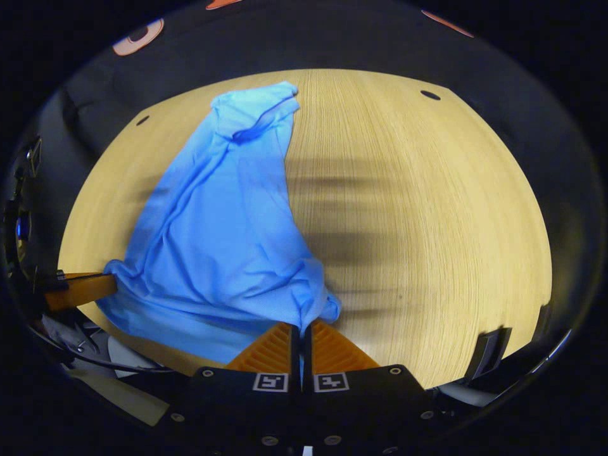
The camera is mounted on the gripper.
Estimate the distance from the camera to the spot at pixel 417,132.
A: 26 cm B: 18 cm
A
Camera-wise, the spot at pixel 443,335 or the spot at pixel 137,168, which is closer?
A: the spot at pixel 137,168 B: the spot at pixel 443,335
B
Please determine how far apart the spot at pixel 417,132 and the spot at pixel 137,168 are.
A: 53 cm B: 100 cm
A
the depth at the spot at pixel 273,285?
A: 4 cm B: 17 cm C: 9 cm D: 2 cm
B
What's the distance to the spot at pixel 398,248 from the camera position?
A: 33 cm B: 19 cm
B
How far does the camera sit from the spot at pixel 292,88?
A: 50 cm B: 33 cm
B
From the spot at pixel 292,88, how far is the spot at pixel 254,254?
A: 39 cm B: 23 cm
A
